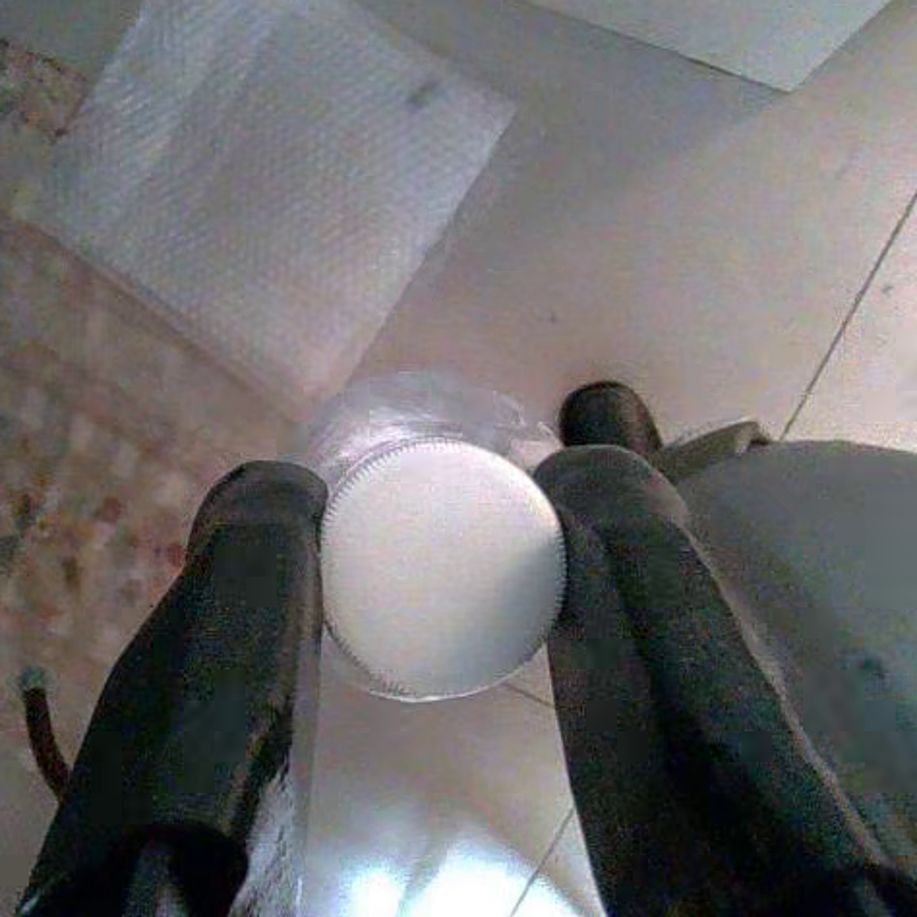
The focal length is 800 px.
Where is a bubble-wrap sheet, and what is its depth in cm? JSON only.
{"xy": [267, 157], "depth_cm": 61.4}
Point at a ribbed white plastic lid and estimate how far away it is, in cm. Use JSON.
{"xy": [443, 560], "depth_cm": 9.0}
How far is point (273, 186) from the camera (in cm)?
61.8
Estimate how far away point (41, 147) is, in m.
0.663
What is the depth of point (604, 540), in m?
0.083
